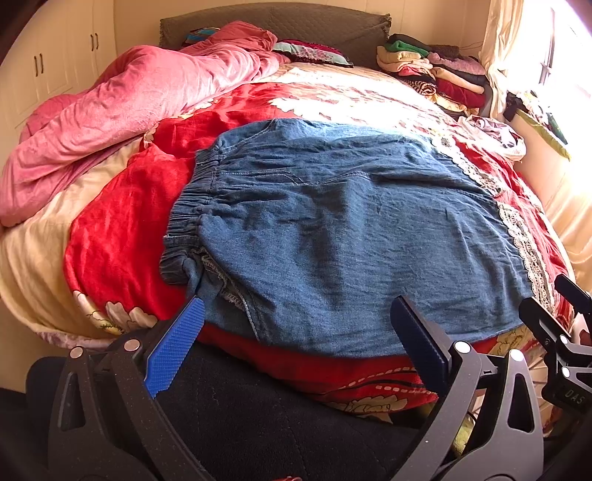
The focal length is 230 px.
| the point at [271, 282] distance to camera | 0.164 meters |
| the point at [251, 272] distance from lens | 0.163 meters |
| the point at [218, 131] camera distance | 0.345 meters |
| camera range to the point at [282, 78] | 0.798 meters |
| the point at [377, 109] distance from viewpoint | 0.496 meters |
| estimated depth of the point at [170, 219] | 0.192 meters |
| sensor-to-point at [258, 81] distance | 0.746 meters |
